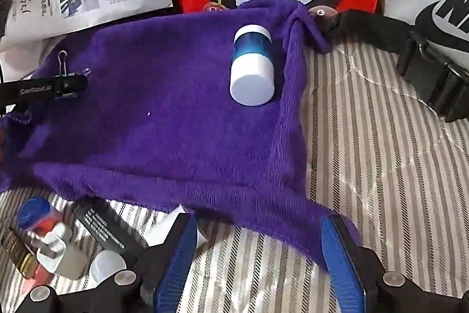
Q: Is a right pan the correct fix for the purple towel at 157,133 being off-centre?
(a) yes
(b) no
A: b
Q: Suppose the purple towel at 157,133 gets bumped rightward in the photo. Does that move it toward the centre?
(a) yes
(b) no
A: a
